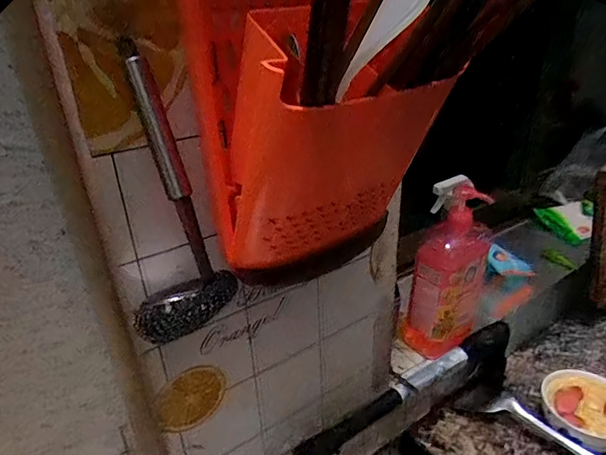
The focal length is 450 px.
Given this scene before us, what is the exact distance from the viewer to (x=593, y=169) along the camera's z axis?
1.099 m

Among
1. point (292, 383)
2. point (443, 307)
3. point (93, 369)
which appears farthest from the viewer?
point (443, 307)

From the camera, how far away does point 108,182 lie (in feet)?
1.099

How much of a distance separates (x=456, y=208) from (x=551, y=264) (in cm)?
45.2

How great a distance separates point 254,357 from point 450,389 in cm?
44.4

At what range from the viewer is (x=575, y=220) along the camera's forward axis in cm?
105.7

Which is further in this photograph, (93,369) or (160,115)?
(93,369)

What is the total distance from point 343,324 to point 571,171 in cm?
88.8

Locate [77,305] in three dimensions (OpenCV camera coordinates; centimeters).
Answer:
(-17.6, 6.1, 34.9)

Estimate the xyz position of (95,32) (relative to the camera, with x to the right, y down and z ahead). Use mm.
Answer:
(-135, -127, 290)

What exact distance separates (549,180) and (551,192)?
0.125ft

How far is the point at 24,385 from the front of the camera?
0.349 metres

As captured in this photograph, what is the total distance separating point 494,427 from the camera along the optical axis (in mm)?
736

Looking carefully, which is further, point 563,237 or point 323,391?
point 563,237

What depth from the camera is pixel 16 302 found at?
324mm

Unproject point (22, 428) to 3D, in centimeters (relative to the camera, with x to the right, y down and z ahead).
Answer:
(-22.6, 16.1, 35.9)

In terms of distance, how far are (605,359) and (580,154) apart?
50.4 cm

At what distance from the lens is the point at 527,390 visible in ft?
2.641

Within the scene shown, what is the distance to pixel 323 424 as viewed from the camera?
0.592m

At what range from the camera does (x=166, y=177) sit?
12.54 inches

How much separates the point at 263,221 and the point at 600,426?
661mm

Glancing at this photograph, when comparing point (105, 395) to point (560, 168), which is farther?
point (560, 168)

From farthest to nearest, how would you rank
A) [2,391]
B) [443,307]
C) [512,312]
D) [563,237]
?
[563,237]
[512,312]
[443,307]
[2,391]
